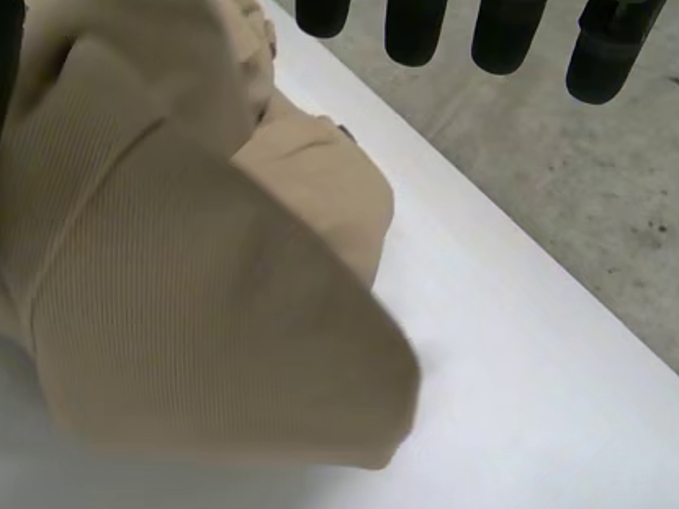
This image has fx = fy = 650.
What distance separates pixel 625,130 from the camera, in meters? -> 0.560 meters
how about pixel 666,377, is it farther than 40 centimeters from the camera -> Yes
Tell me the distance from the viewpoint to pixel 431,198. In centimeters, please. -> 50.8 centimeters
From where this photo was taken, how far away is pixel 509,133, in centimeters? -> 60.9 centimeters
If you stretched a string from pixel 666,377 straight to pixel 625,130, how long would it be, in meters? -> 0.206 meters
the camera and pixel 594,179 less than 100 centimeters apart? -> Yes
